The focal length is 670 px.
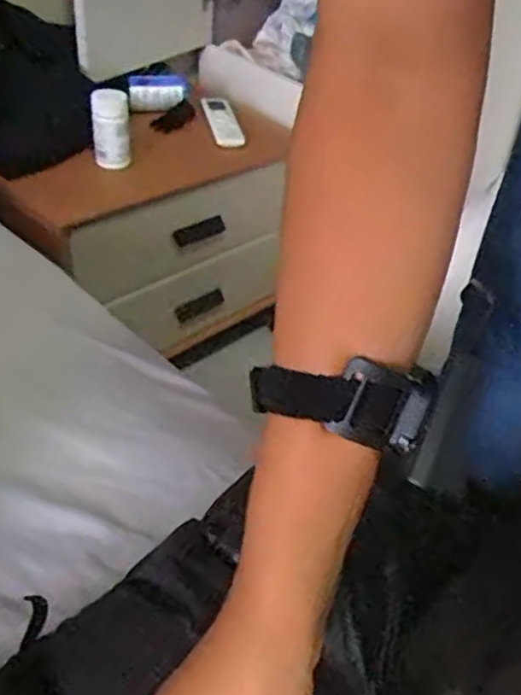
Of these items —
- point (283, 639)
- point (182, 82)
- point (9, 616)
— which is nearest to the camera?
point (283, 639)

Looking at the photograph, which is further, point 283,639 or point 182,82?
point 182,82

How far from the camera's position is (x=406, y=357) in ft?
1.001

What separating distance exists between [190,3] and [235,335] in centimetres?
66.2

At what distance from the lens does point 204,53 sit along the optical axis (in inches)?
53.64

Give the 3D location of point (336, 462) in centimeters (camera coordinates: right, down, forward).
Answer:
(3.5, 5.0, 30.0)

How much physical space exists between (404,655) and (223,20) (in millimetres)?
1265

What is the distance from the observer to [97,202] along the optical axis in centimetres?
110.4

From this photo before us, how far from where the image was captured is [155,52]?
123.5 centimetres

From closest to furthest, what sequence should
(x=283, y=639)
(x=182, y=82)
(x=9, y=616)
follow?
(x=283, y=639) < (x=9, y=616) < (x=182, y=82)

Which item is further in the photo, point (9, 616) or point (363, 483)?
point (9, 616)

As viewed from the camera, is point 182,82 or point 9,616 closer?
point 9,616

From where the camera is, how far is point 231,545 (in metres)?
0.464

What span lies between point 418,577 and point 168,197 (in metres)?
0.741

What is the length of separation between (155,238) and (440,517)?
711 mm

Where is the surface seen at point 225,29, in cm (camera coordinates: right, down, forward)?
(-7.3, -67.7, 137.5)

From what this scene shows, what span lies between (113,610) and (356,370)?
0.847 feet

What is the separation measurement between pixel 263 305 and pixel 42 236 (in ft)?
1.597

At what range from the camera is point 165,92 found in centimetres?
118.9

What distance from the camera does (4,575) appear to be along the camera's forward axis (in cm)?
54.8

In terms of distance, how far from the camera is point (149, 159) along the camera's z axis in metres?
1.168

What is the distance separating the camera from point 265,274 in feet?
4.308

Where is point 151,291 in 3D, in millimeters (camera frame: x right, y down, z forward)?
(-175, -97, 1133)
